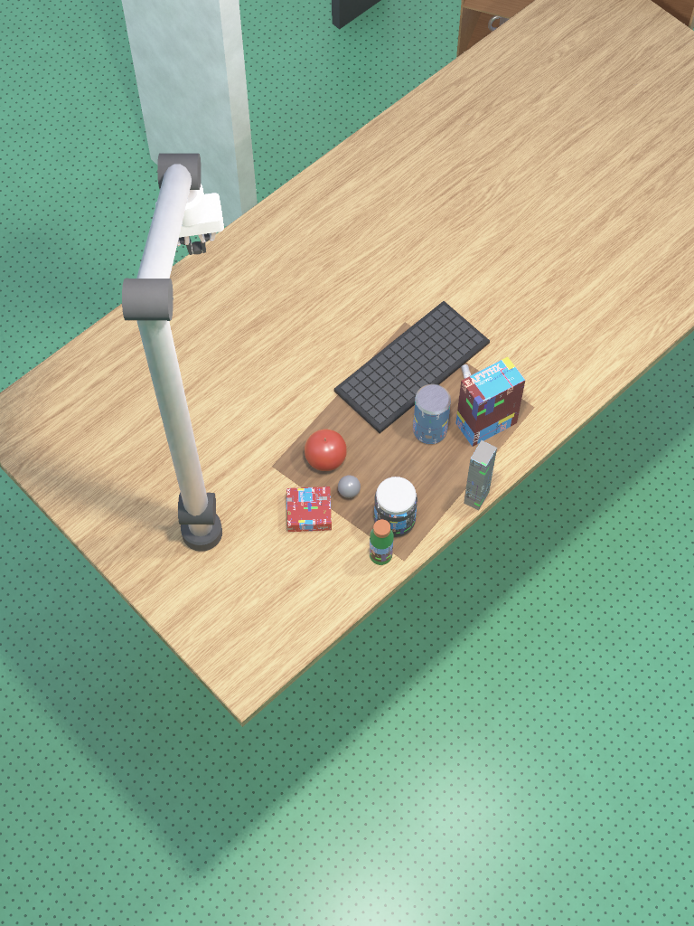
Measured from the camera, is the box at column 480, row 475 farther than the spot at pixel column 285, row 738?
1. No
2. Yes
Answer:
1
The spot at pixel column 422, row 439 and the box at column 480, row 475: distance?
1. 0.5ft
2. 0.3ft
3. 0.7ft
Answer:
3
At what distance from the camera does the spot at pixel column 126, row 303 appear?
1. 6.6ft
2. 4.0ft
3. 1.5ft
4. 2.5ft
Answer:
1
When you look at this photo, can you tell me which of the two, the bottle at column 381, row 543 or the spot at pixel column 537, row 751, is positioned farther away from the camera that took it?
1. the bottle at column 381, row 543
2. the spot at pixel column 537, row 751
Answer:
2
